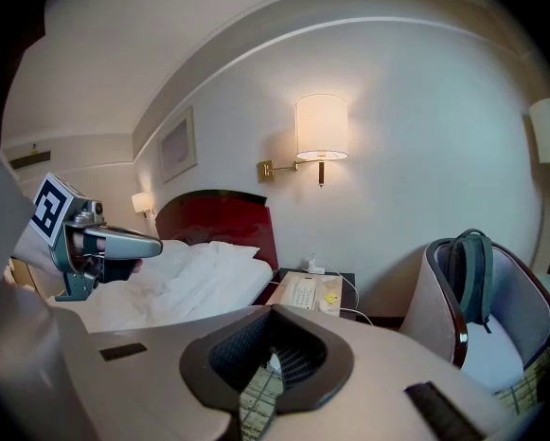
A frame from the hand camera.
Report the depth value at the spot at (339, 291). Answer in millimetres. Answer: 668 millimeters.
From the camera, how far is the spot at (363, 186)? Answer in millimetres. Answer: 708 millimeters.
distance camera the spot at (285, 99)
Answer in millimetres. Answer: 765 millimeters.
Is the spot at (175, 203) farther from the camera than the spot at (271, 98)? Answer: Yes.
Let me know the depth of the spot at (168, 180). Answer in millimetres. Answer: 1468 millimeters.
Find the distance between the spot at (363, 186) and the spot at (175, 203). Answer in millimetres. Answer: 1797 millimeters.
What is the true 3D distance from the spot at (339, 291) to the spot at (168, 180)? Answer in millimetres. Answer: 1995 millimeters.
